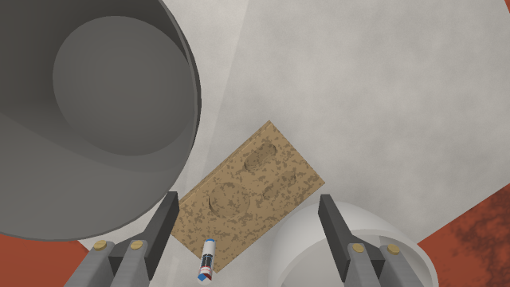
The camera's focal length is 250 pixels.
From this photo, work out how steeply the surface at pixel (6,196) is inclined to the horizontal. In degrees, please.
85
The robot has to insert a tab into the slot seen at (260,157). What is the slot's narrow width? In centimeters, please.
1.5
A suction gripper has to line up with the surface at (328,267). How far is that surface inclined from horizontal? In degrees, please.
0
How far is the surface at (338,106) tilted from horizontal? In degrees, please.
0
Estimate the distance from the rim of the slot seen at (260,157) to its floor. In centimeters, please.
1.6
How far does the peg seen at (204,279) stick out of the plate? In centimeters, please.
4.0
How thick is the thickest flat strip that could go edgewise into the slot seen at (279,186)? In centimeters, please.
1.4
